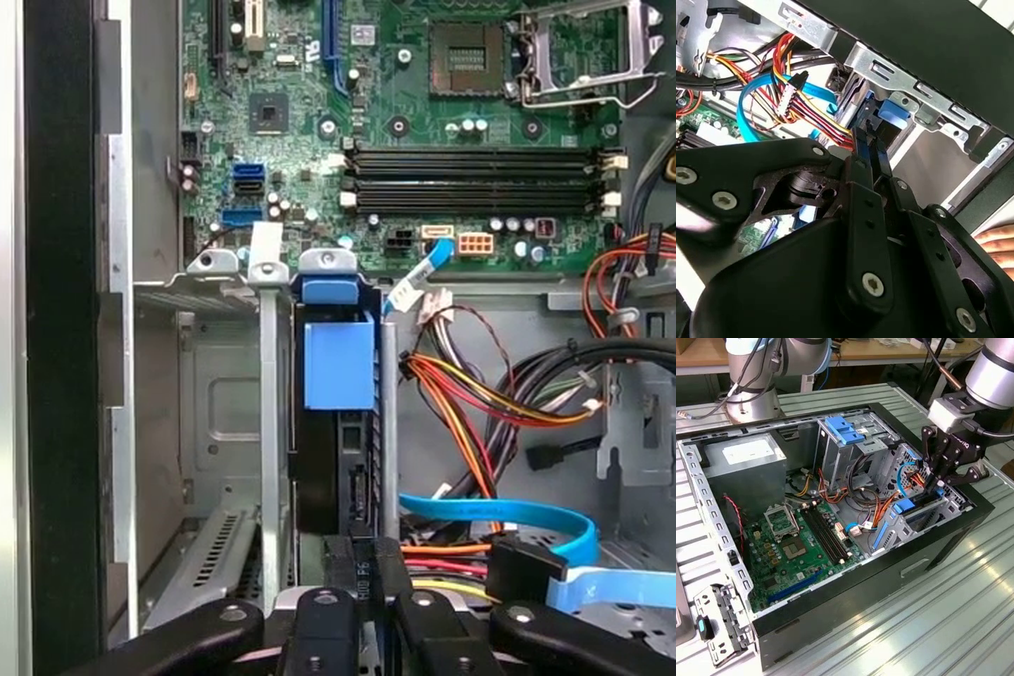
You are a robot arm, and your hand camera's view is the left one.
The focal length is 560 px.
Find the depth of the disk @ (336, 472).
17.1 cm
Between the surface at (311, 506) and the surface at (141, 196), how much farther out is the latter?
7.4 cm
Does the grey drive cage @ (220, 380) lie beyond 54 cm of the camera?
no
how far is it the grey drive cage @ (220, 380) to the disk @ (336, 472)
16.2 cm
Say which is more distant from the camera: the surface at (619, 417) or the surface at (103, 407).
the surface at (619, 417)
What's the camera's distance to the surface at (110, 602)?
15.2 cm
So how far away from us is the surface at (127, 463) in this picture?
15.5 cm
The surface at (101, 487) is how far from the camera?
14.9 cm
